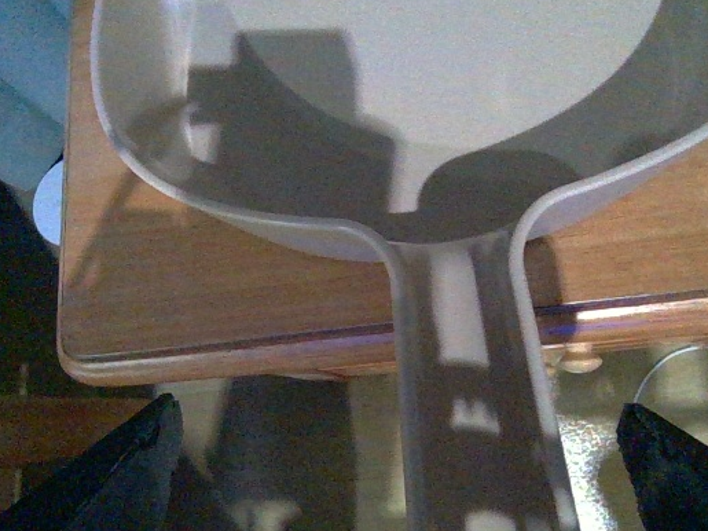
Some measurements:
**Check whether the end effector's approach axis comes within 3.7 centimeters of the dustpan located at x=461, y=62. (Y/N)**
N

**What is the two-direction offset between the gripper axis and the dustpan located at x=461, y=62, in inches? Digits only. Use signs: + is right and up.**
(1.3, 1.8)

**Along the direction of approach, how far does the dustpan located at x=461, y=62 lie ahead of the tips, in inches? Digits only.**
5.6

